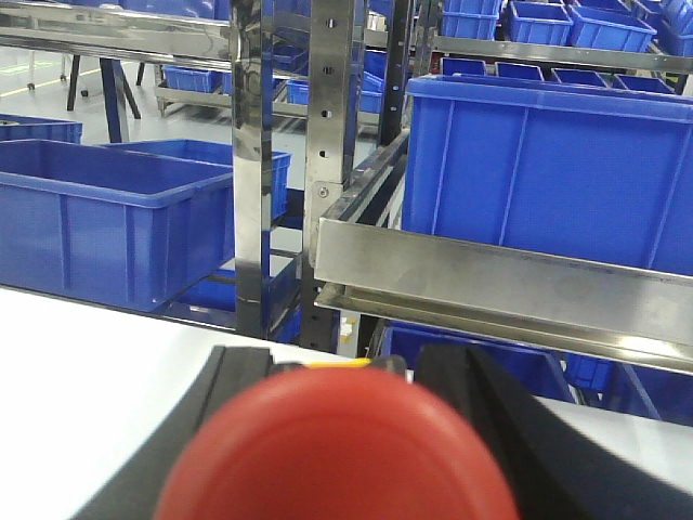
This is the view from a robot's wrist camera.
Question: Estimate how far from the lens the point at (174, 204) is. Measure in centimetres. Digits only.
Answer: 75.7

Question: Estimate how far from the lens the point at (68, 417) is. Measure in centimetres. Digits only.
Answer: 52.7

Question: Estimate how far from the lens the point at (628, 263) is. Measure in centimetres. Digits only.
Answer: 52.1

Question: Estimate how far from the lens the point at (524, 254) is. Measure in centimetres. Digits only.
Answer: 52.4

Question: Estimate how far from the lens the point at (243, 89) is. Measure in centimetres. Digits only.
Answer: 61.7

